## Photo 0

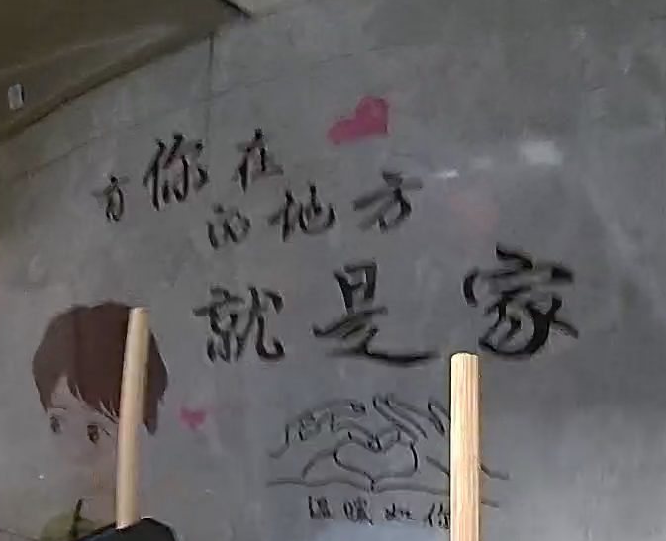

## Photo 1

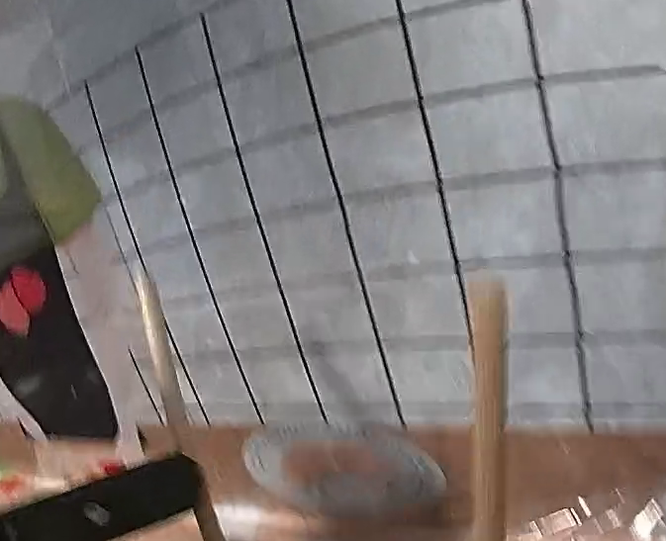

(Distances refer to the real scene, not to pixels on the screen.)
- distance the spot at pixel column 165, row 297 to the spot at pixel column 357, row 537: 15.7 centimeters
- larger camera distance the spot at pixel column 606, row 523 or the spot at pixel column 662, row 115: The spot at pixel column 606, row 523
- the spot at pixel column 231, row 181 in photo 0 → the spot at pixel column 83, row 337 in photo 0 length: 17.7 centimeters
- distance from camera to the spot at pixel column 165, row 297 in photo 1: 30.1 centimeters
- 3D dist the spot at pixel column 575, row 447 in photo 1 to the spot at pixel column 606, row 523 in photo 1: 3.9 centimeters
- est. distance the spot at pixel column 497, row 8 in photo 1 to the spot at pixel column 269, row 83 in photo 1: 9.0 centimeters
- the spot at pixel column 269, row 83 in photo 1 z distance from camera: 22.8 centimeters
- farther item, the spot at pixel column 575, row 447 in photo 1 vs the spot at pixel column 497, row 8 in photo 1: The spot at pixel column 575, row 447 in photo 1
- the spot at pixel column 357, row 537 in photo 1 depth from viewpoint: 29.1 centimeters
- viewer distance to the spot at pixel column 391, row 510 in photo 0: 32.5 centimeters
